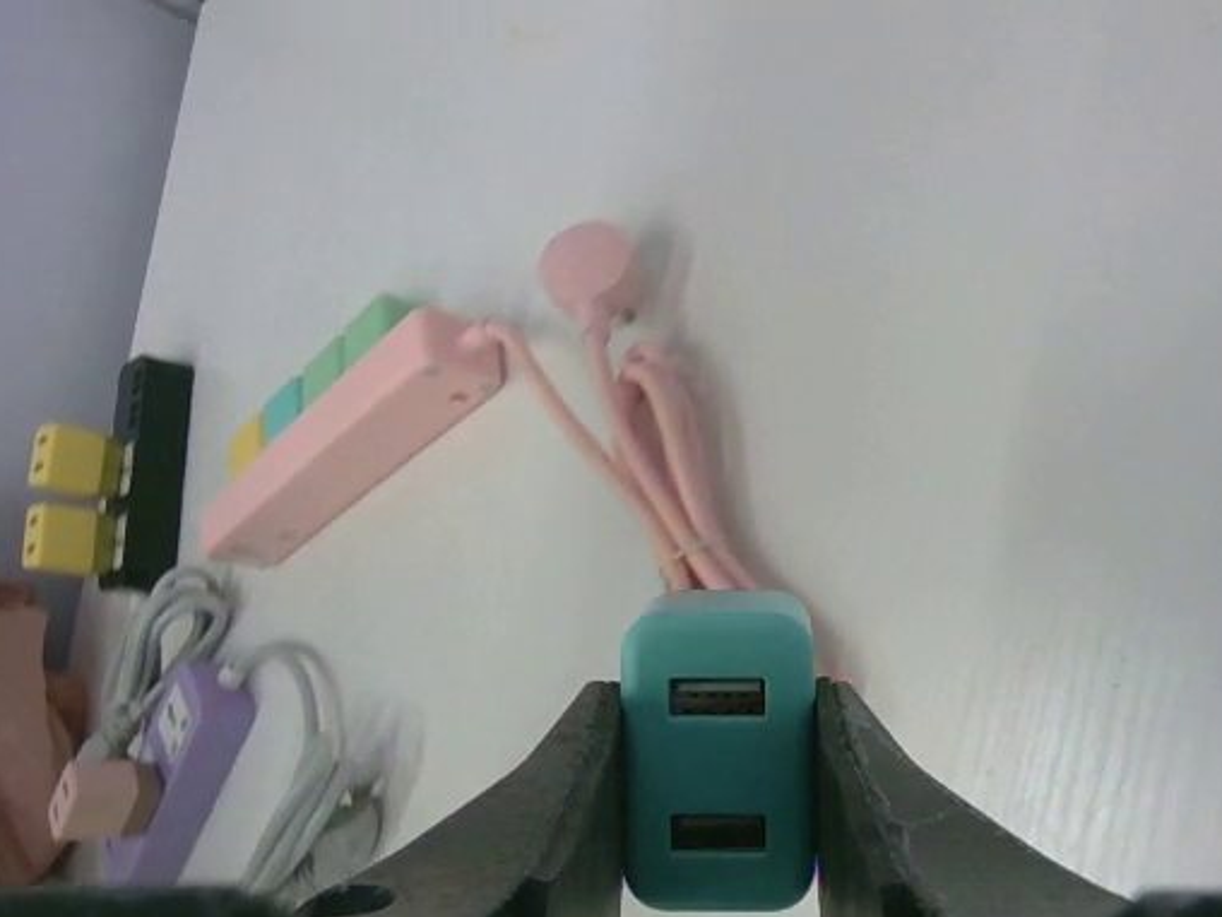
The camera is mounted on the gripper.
Which one is closer to the lens, the plug at (718, 648) or the pink power strip, in this image? Format: JSON
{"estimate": "plug"}
how wide would u say the pink power strip is
[inches] Format: JSON
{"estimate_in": 1.9}
what's the real distance the pink power strip at (419, 379) to the plug at (718, 648)
[inches] Format: JSON
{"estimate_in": 13.8}
